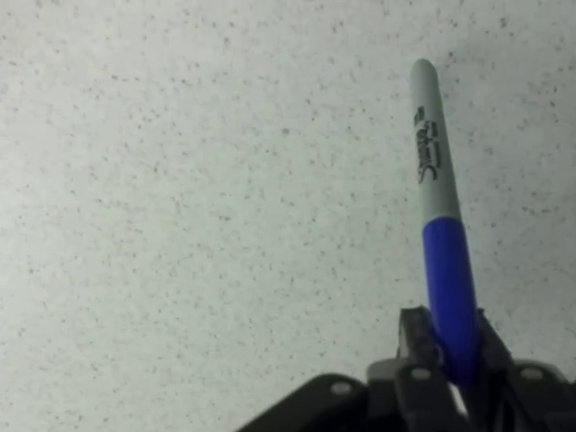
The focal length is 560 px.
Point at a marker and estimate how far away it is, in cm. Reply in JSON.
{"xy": [445, 243], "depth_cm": 16.5}
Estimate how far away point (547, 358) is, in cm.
28.4
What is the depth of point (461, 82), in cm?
24.1
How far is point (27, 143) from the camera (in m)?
0.25
